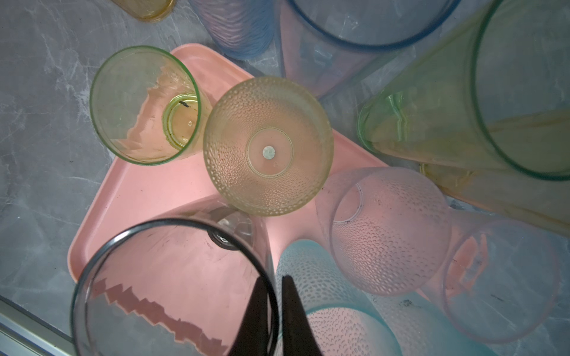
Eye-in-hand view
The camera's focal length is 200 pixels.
nearer the camera? pixel [382, 266] or pixel [490, 324]
pixel [382, 266]
Out of pixel [362, 160] and the upturned tumbler at [268, 146], which is closer in?
upturned tumbler at [268, 146]
Say the depth of pixel [324, 150]. (in cm) Leave out the unit.
11.9
Between pixel [401, 176] and pixel [58, 21], how much farther out is the latter? (in cm) Leave out the unit.
8.2
Check whether the distance from the camera to pixel [102, 287] exceeds 20 cm. Yes or no?
No
